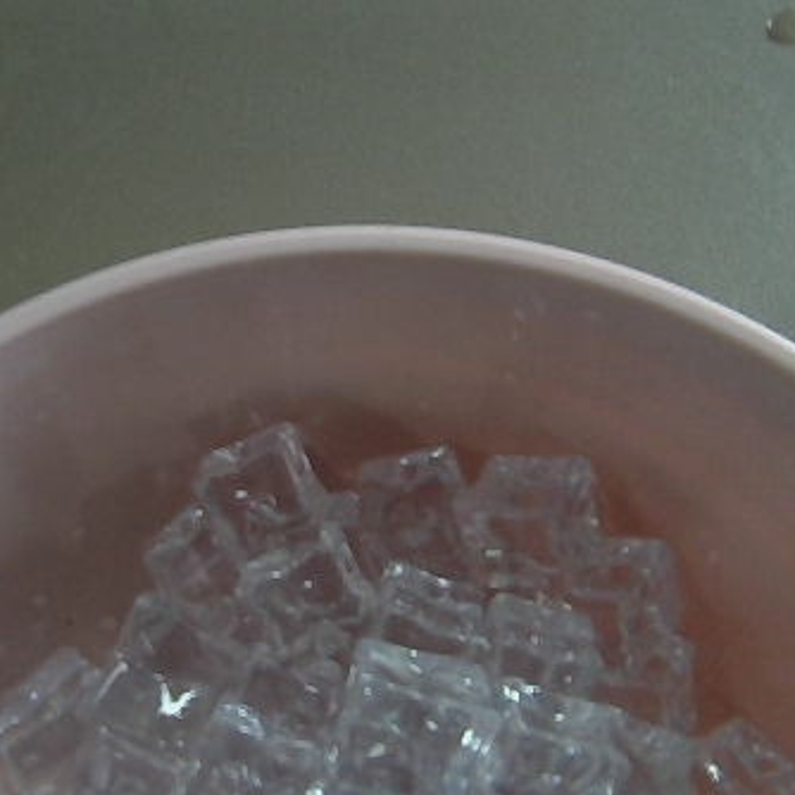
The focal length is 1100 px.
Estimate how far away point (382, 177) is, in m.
0.238
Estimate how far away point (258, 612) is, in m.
0.192
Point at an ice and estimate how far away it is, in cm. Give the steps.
Position in the image: (34, 734)
Edges: (13, 789), (63, 647)
Size in pixels = √((63 − 13)² + (789 − 647)²) = 151 px
Physical size ≈ 2.6 cm
Distance = focal length × physical size / size in pixels = 1100 × 2.6 / 151 = 18.9 cm
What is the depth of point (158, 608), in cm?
19.7
